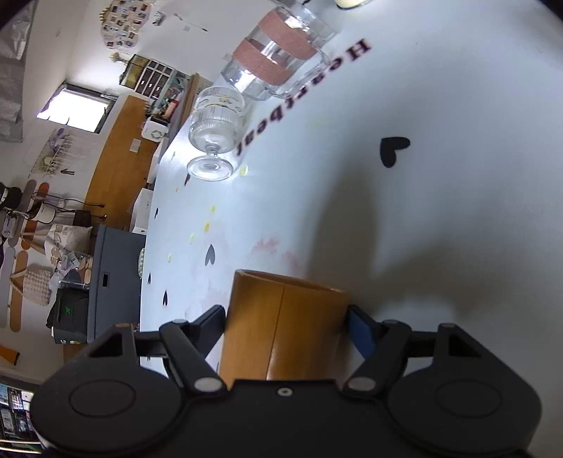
the cup located at (285, 323) depth (from camera) (meters): 0.107
